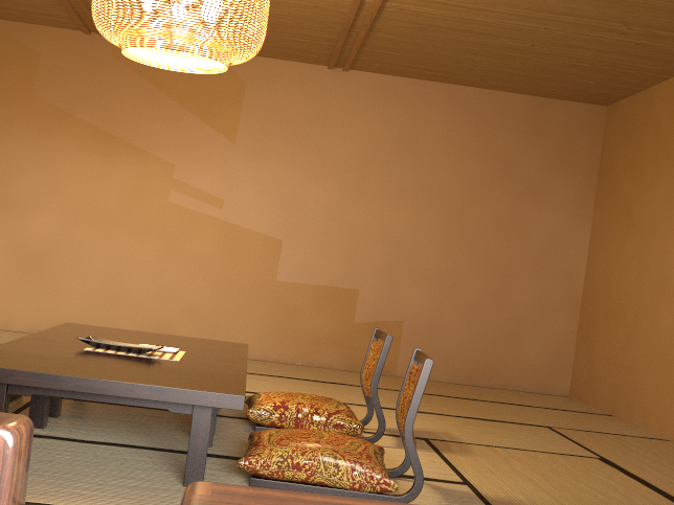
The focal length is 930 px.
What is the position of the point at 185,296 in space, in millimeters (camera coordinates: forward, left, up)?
(7652, 1252, -365)

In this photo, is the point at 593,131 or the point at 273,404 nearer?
the point at 273,404

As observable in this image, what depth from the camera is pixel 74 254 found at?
298 inches

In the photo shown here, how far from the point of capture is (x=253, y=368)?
278 inches

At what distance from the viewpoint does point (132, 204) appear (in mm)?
7623

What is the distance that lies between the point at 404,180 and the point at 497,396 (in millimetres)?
1954

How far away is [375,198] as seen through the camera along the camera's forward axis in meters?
7.80

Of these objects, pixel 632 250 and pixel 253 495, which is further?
pixel 632 250

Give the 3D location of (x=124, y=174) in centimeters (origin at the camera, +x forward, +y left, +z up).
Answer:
(762, 175, 64)

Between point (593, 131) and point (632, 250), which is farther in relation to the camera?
point (593, 131)

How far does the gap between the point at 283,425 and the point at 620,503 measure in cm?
155

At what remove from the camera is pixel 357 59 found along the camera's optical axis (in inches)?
291

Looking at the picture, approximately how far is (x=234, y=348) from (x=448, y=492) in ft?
5.05

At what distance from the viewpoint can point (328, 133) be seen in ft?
25.5

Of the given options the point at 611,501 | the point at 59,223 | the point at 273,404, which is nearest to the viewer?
the point at 611,501

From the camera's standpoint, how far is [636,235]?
6984mm

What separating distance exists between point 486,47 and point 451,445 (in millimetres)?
3059

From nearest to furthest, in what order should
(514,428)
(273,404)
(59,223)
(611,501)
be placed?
1. (611,501)
2. (273,404)
3. (514,428)
4. (59,223)

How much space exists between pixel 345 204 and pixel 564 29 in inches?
99.2

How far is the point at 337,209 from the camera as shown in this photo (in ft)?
25.5

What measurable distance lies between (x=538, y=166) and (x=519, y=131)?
0.34 meters

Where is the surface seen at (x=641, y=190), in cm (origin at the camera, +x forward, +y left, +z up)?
(703, -228, 46)

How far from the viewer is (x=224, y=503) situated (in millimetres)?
1186
